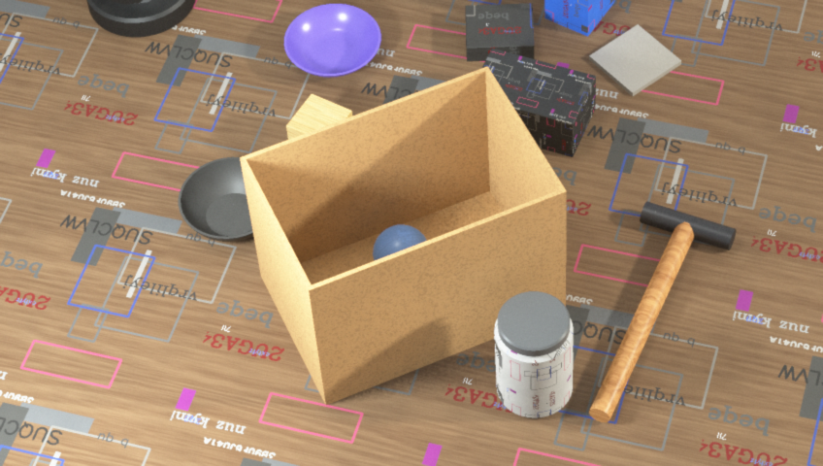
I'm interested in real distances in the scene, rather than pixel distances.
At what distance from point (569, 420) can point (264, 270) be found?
1.299ft

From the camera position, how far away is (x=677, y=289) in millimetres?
2562

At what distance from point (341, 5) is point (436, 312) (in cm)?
54.7

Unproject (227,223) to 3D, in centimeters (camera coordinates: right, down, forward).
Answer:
(-22.0, -1.1, 265.0)

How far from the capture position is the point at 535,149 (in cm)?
241.5

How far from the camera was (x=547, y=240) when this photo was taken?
2432mm

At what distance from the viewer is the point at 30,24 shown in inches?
113.03

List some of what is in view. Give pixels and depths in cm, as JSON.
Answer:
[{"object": "box", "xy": [546, 98], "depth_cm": 266.5}]

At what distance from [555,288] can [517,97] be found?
278mm

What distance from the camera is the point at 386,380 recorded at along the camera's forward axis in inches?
98.59

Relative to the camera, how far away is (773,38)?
2.790 meters

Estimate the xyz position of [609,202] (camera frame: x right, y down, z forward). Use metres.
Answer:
(0.236, -0.037, 2.645)

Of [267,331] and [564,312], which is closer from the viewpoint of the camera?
[564,312]

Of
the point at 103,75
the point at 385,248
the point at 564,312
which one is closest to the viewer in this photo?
the point at 564,312

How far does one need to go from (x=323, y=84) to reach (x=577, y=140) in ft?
1.096

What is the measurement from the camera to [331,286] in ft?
7.637

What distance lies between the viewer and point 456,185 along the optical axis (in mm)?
2625

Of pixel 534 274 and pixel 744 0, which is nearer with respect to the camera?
pixel 534 274
